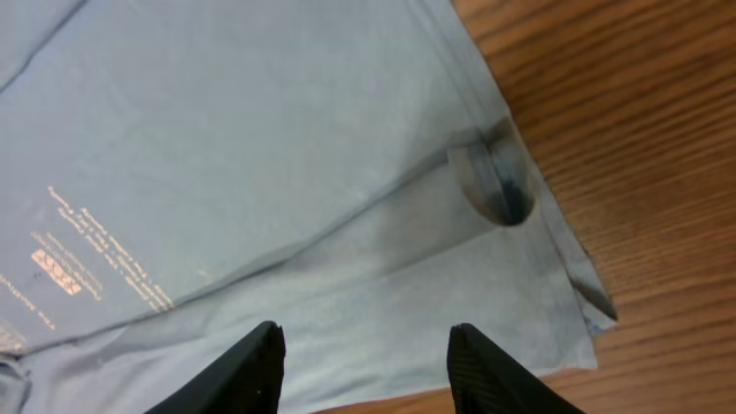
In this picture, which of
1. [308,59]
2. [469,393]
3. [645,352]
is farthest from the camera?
[645,352]

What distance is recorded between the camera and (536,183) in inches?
6.56

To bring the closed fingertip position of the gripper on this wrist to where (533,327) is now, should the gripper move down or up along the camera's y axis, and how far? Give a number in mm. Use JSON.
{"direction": "down", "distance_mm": 30}

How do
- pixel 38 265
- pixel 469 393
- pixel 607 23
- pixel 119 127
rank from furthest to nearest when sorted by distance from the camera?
pixel 38 265
pixel 119 127
pixel 607 23
pixel 469 393

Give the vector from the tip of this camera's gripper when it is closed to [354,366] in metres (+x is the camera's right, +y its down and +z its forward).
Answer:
(-0.006, 0.071, 0.149)

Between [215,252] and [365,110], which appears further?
[215,252]

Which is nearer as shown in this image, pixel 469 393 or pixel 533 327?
pixel 469 393

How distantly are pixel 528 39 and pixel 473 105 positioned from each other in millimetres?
32

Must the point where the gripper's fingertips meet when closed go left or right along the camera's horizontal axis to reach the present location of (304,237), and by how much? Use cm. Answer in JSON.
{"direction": "left", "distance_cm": 3.4}

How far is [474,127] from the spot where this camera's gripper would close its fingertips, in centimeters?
10.8

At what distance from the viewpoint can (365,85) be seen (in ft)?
0.547

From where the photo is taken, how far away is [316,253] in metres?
0.213

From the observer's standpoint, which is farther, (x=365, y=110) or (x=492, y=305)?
(x=492, y=305)

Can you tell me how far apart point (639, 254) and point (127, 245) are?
0.296 m

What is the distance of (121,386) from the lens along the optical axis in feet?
1.075

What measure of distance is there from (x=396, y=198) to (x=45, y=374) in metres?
0.394

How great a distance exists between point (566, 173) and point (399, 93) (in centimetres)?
8.1

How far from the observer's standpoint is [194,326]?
0.266m

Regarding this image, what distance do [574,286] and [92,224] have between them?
0.295 meters

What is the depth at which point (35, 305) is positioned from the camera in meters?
0.306

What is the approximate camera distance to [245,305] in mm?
245

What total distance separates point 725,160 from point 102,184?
31.7 cm

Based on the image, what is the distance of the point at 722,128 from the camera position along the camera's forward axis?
14.1 cm

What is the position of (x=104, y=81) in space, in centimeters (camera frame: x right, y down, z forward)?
(-14.0, -6.7, 19.9)

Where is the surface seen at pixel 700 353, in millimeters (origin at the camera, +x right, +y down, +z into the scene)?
(165, 73, 181)

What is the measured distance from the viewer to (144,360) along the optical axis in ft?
0.989

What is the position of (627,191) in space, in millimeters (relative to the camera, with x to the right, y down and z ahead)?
(113, -6, 159)
